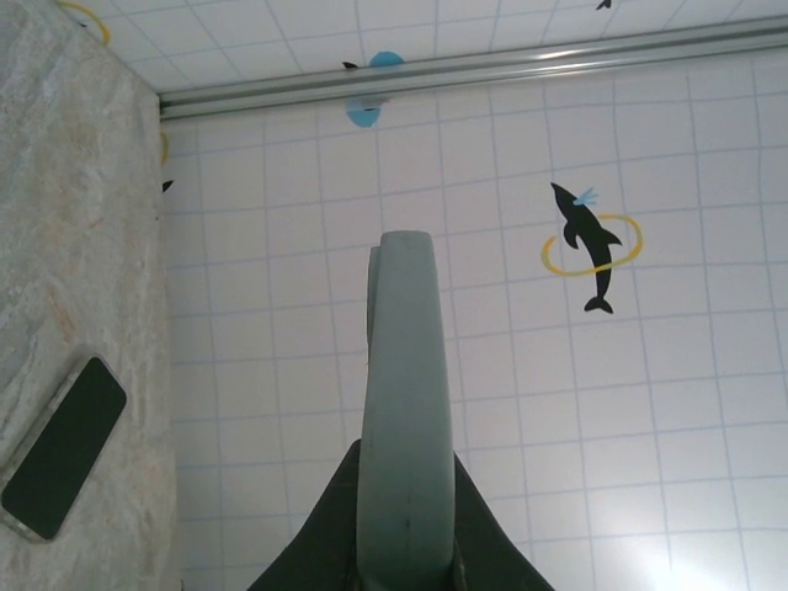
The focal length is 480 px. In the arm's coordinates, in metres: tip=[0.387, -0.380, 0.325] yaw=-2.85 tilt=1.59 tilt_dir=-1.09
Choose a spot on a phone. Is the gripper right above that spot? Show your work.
Phone: at (44, 474)
Going straight down, the gripper lands: left of the picture
Gap right in the picture ≈ 0.150 m
Gap up in the picture ≈ 0.240 m
Picture right, in the arm's axes = (cos(yaw), sin(yaw)) = (cos(-2.85), sin(-2.85)) = (-0.958, -0.287)
Picture up, in the arm's axes = (-sin(yaw), cos(yaw)) = (0.287, -0.958)
Move = gap right × picture right + gap up × picture up = 0.150 × (-0.958, -0.287) + 0.240 × (0.287, -0.958) = (-0.075, -0.273) m
New position = tip + move = (0.387, -0.380) + (-0.075, -0.273) = (0.312, -0.653) m
Distance to move = √((-0.075)² + (-0.273)²) = 0.283 m
Lined up (within 0.02 m)? 0.283 ≥ 0.02, so no
